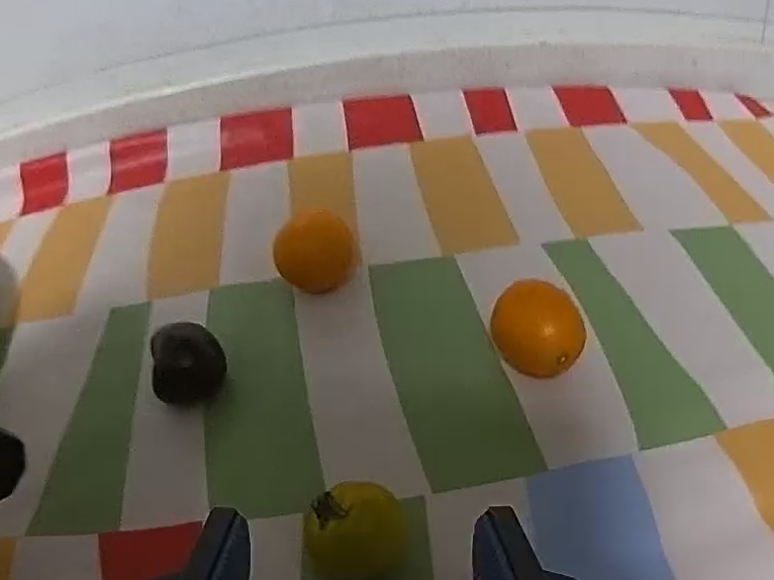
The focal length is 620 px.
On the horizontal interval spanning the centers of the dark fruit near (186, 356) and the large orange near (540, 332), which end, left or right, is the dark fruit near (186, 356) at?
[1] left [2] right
[1] left
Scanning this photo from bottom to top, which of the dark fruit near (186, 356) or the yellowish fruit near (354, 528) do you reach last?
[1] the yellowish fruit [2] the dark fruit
[2] the dark fruit
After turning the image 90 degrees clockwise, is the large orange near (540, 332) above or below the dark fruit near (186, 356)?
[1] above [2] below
[2] below
